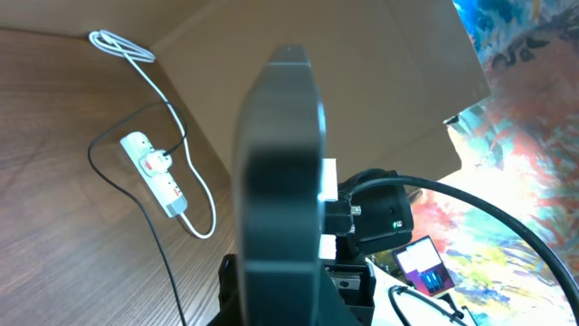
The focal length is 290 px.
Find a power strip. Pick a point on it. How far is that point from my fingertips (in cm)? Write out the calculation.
Where the fingertips would meet: at (287, 267), depth: about 9.5 cm
Power strip: at (151, 163), depth: about 62.0 cm
Forward = object depth - fingertip depth = 62.0 - 9.5 = 52.5 cm
Right of the fingertips: about -29.3 cm
Down from the fingertips: about -3.4 cm
Total distance = sqrt(forward^2 + right^2 + down^2) = sqrt(52.5^2 + (-29.3)^2 + (-3.4)^2) = 60.2 cm
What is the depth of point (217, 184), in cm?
87.3
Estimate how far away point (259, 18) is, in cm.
81.0
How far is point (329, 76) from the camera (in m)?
0.814
